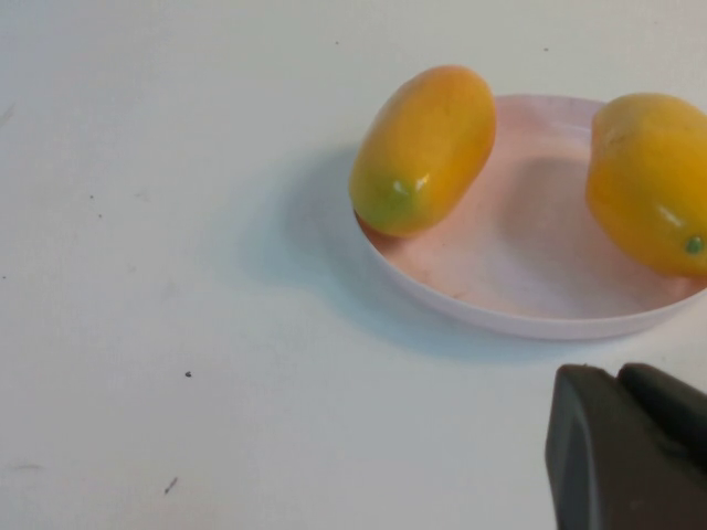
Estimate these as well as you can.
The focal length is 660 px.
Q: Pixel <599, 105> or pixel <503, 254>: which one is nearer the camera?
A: Pixel <503, 254>.
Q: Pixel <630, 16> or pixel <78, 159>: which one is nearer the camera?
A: Pixel <78, 159>.
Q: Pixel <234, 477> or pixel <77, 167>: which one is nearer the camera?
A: Pixel <234, 477>.
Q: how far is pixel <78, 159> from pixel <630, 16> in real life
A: 39cm.
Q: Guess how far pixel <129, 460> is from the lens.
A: 25cm.
